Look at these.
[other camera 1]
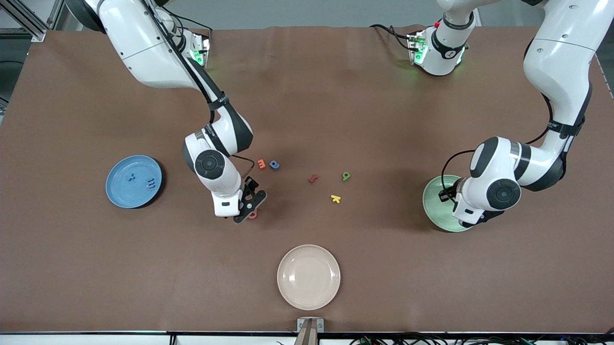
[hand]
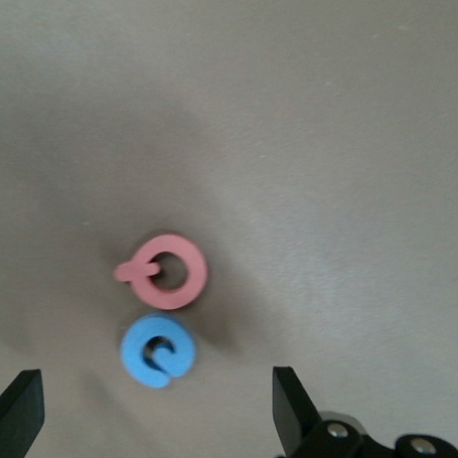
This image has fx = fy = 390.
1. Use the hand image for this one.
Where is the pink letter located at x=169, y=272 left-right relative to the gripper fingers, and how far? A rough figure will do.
5mm right, roughly.
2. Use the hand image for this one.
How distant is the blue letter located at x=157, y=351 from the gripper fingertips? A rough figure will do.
Estimated at 11mm.
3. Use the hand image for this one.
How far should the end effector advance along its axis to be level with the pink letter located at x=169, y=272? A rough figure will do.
Approximately 16mm.
